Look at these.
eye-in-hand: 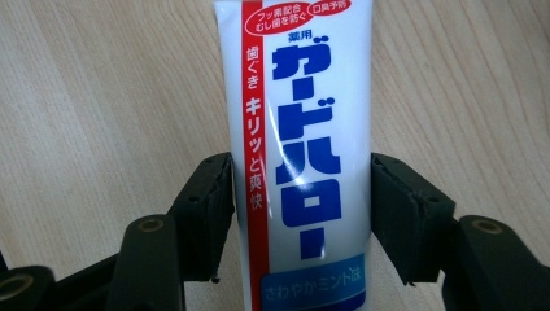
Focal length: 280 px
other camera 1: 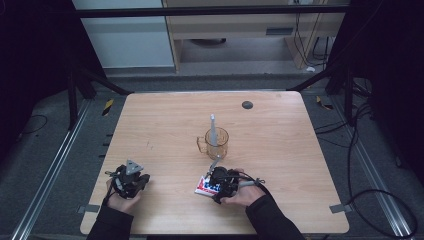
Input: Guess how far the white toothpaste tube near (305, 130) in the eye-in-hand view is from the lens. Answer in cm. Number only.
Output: 8.9
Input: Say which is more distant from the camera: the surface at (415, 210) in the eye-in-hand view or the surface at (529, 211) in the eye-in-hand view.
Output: surface at (529, 211) in the eye-in-hand view
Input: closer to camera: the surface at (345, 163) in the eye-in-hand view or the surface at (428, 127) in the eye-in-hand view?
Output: surface at (345, 163) in the eye-in-hand view
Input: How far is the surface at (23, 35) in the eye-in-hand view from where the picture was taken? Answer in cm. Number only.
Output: 11.7
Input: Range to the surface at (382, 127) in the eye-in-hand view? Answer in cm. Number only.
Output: 11.4
